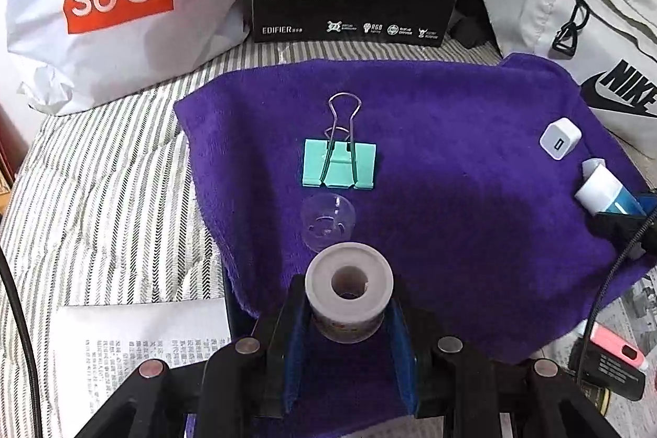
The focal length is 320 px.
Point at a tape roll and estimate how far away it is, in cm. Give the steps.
Position in the image: (350, 277)
Endpoints: (310, 304), (393, 278)
Apparent size = sqrt((393 - 310)^2 + (304 - 278)^2) = 87 px
Actual size: about 2.9 cm
Distance = focal length * actual size / apparent size = 320 * 2.9 / 87 = 10.7 cm
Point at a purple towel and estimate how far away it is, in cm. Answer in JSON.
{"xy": [470, 210], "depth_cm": 19.3}
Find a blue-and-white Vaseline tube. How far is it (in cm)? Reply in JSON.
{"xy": [603, 194], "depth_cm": 18.1}
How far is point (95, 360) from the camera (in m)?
0.112
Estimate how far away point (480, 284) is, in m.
0.165
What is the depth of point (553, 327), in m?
0.151
